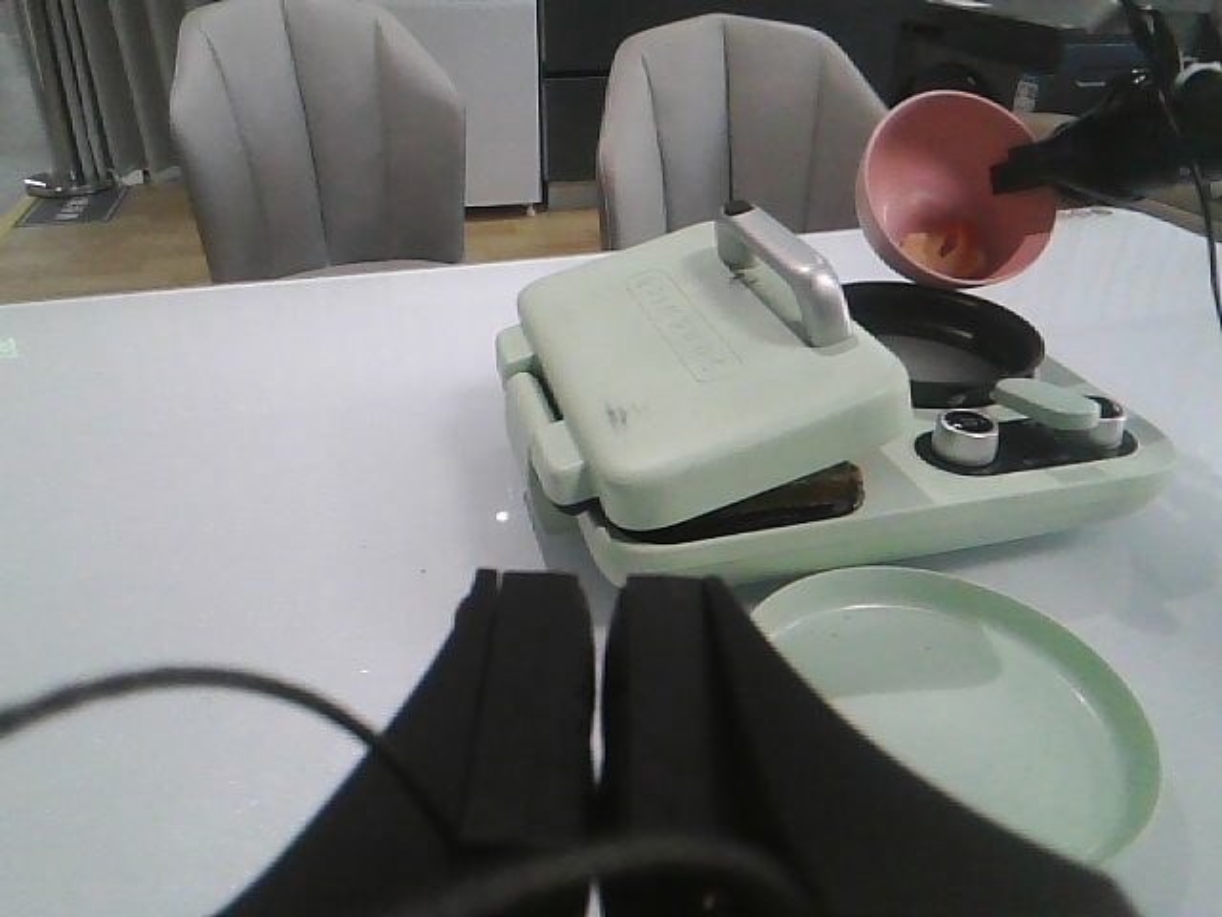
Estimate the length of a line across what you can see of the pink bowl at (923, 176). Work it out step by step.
True size ≈ 12.8 cm
Edges: (914, 95), (986, 283)
Size in the image = √((986 − 914)² + (283 − 95)²) = 201 px
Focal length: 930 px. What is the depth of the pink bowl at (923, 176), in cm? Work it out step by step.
Distance from the camera = focal length × true size ÷ size in the image = 930 × 12.8 ÷ 201 = 59.2 cm
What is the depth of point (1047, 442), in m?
0.539
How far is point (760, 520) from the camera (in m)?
0.471
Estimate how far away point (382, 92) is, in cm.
165.3
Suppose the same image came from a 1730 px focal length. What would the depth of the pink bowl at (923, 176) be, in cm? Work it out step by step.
Distance from the camera = focal length × true size ÷ size in the image = 1730 × 12.8 ÷ 201 = 110.2 cm
